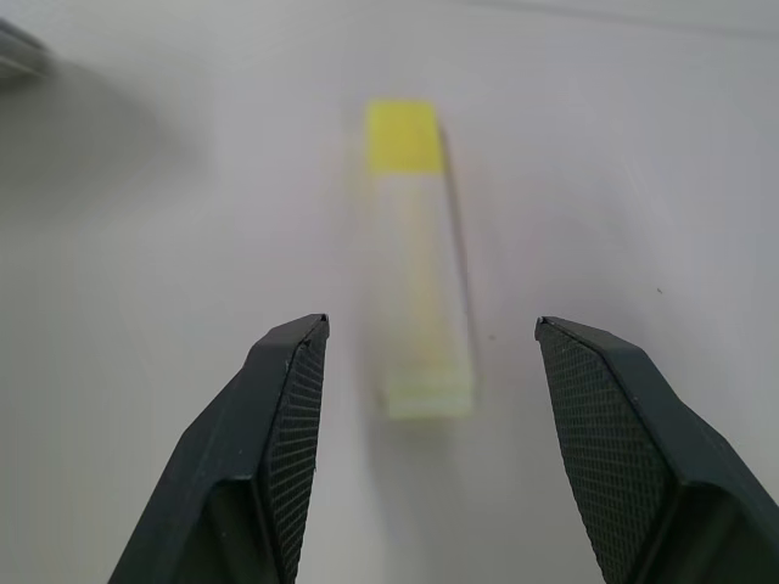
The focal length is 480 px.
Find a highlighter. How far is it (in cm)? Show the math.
Location: (419, 262)
Opposite edges: (379, 261), (463, 255)
Apparent size = √((463 − 379)² + (261 − 255)²) = 84 px
Actual size ≈ 2.8 cm
Distance from the camera = focal length × actual size / apparent size = 480 × 2.8 / 84 = 16.0 cm
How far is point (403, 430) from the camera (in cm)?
13.0
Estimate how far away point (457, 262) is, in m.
0.16
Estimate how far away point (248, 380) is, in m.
0.07
